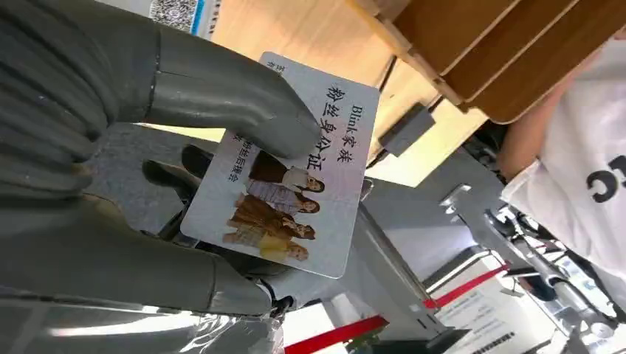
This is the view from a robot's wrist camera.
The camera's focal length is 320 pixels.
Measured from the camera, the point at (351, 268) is 1.43 m away.
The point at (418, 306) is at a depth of 1.36 m.
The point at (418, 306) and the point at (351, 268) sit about 0.32 m from each other.
